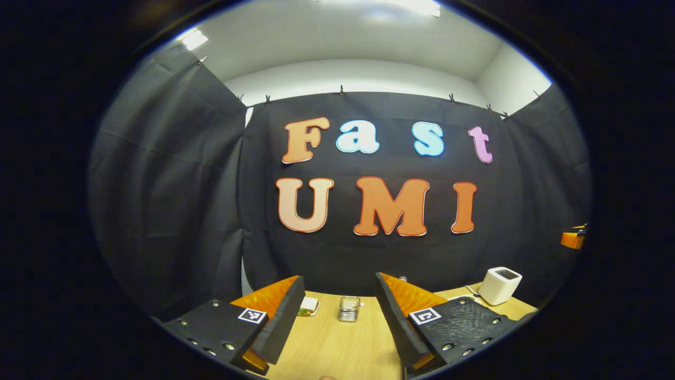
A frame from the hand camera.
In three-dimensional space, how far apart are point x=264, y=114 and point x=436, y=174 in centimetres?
118.0
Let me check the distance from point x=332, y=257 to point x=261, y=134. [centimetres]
95.4
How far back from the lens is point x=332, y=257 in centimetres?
83.4
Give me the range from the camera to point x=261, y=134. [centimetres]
96.7
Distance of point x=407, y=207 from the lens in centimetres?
79.3
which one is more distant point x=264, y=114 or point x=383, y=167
point x=264, y=114
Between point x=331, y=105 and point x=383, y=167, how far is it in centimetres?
57.0
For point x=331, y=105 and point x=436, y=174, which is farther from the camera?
point x=331, y=105
